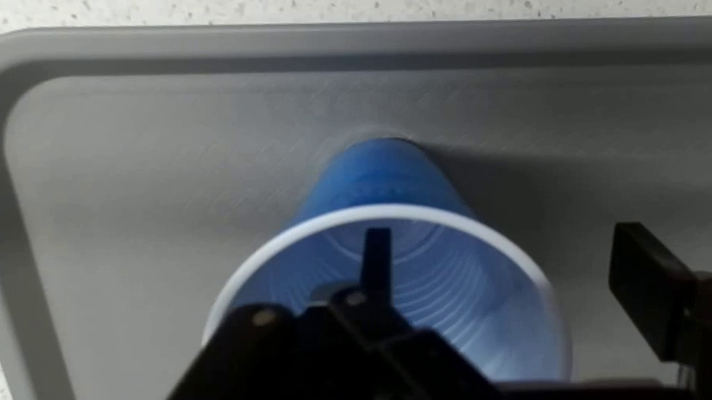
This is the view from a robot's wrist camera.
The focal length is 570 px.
Depth-wise, which is further back, pixel (356,1) or pixel (42,334)? Tell me briefly. Answer: pixel (42,334)
How far does pixel (208,145) sit from pixel (297,18) in cm? Tell me briefly. Answer: About 6.6 centimeters apart.
Estimate how far from the lens pixel (208,145) is. Measure in cm. Tell me briefly. Answer: 25.1 centimeters.
What's the z-distance of pixel (297,18) from the camera in cm? Tell me briefly. Answer: 23.0 centimeters or so.
i need the depth for pixel (688,72)
Measure in cm. Answer in a sentence. Answer: It's roughly 22.6 centimeters from the lens.
Pixel (105,155) — depth in cm? Tell me briefly. Answer: 25.5 centimeters.
Find the distance between pixel (356,1) and pixel (42,334). Measure in cm. Tell me briefly. Answer: approx 21.6 centimeters
